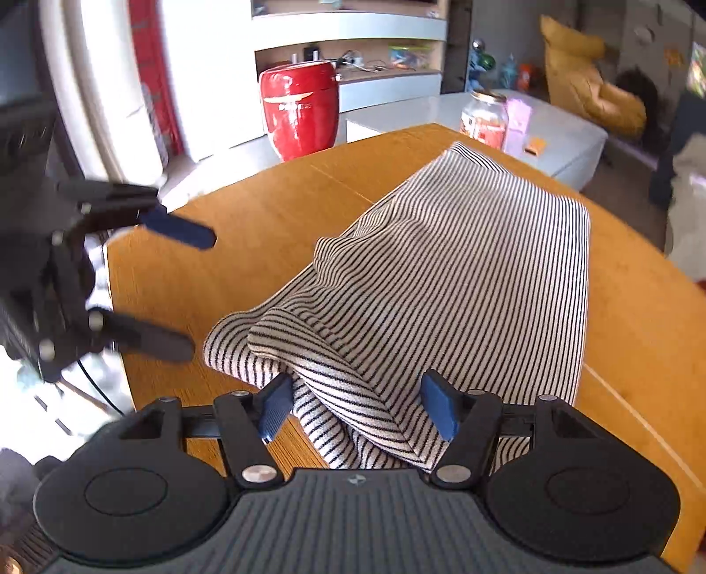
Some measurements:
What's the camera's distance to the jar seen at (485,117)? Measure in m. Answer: 0.645 meters
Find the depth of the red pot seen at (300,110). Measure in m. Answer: 0.867 meters
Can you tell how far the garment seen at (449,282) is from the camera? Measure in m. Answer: 0.196 meters
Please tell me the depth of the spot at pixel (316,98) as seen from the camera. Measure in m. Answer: 0.854 meters
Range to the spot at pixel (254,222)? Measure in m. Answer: 0.309 meters
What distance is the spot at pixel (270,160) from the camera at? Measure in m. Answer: 1.541 meters
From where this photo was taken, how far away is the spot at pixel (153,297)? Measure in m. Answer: 0.244 meters
